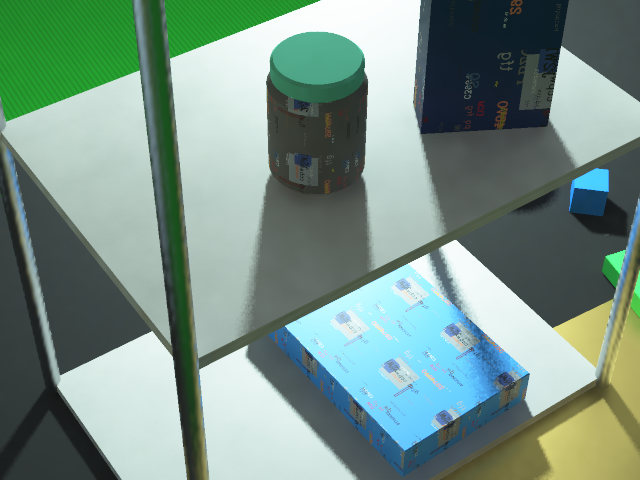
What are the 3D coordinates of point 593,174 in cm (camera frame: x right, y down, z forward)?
(28.2, -6.7, 129.8)

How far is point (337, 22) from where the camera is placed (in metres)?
1.021

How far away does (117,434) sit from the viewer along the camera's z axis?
1.085 m

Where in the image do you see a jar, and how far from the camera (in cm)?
[317, 112], 81.6 cm

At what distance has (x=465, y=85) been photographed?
89.2cm

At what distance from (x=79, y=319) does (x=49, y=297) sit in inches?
1.70

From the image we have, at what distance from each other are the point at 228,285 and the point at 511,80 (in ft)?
0.835

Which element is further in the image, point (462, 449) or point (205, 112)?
point (462, 449)

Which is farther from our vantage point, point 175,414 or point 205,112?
point 175,414

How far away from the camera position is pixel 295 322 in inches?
44.50

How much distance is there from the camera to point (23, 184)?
1.333 m

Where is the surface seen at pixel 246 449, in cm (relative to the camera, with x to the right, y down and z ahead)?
(-6.3, 17.9, 107.5)

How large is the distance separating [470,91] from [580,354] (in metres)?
0.357

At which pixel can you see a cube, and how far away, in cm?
(590,193), 128.5 cm

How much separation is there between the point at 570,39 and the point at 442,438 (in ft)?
2.142

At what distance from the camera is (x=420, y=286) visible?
3.816ft

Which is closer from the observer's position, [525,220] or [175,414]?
[175,414]

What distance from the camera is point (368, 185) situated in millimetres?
880

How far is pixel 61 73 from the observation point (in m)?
2.679
